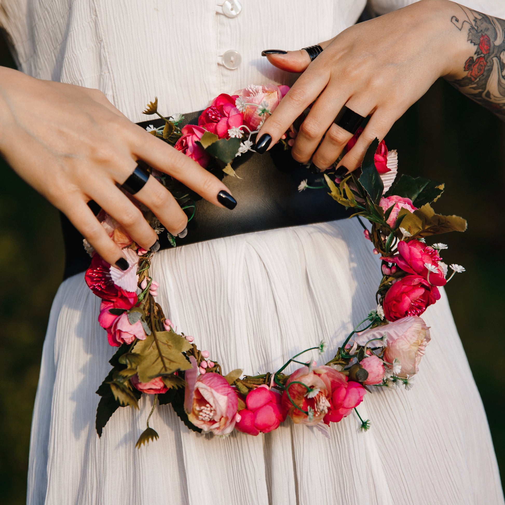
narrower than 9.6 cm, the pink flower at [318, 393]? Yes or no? yes
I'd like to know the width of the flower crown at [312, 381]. Something like 24.7 cm.
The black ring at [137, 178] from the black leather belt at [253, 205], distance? Looks like 9.3 cm.
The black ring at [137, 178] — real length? close to 2.1 cm
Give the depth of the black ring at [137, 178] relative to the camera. The camera is 38.4 cm from the black ring at [137, 178].
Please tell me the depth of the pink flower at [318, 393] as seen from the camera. Looks like 39.0 cm.
